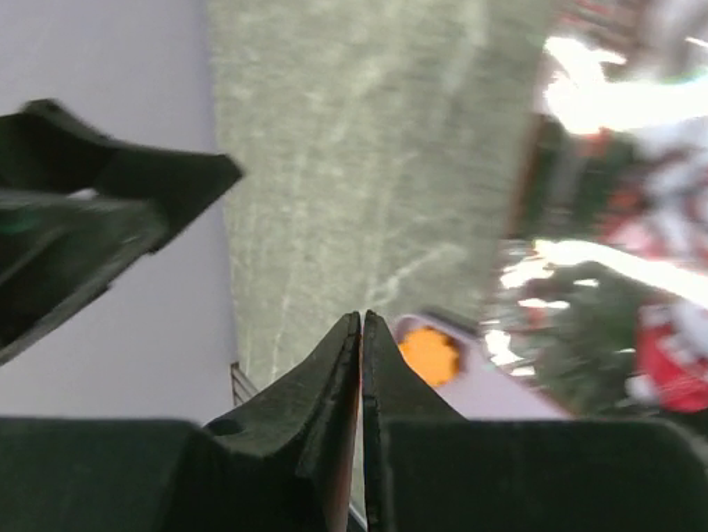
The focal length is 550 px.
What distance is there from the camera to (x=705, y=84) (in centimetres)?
14.8

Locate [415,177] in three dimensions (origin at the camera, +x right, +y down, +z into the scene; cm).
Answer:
(4.2, -6.1, 37.5)

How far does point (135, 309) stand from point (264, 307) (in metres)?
0.19

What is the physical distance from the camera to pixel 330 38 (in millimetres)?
434

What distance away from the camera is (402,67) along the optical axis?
0.36 metres

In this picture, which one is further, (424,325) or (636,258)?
(424,325)

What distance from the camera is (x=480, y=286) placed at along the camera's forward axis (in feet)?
1.12

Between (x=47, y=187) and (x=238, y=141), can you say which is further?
(x=238, y=141)

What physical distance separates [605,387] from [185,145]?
637 mm

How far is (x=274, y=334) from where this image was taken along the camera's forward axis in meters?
0.67

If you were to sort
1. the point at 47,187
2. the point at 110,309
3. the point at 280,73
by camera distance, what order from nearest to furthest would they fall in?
the point at 47,187, the point at 280,73, the point at 110,309

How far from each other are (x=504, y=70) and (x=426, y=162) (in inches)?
3.44

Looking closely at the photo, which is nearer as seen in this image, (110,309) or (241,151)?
(241,151)

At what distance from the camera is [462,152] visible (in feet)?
1.09

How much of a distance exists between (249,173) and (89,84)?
21.2 centimetres

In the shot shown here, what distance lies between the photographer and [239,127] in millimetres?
637

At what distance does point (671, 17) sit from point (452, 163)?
19.1cm

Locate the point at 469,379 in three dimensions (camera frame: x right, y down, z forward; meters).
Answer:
(0.077, 0.075, 0.362)

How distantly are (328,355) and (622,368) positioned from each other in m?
0.13

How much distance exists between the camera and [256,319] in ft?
2.35

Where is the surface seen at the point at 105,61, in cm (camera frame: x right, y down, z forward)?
(-28.9, -23.7, 64.2)

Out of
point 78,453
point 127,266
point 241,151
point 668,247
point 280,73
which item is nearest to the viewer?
point 78,453

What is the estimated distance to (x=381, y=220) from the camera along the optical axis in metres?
0.42
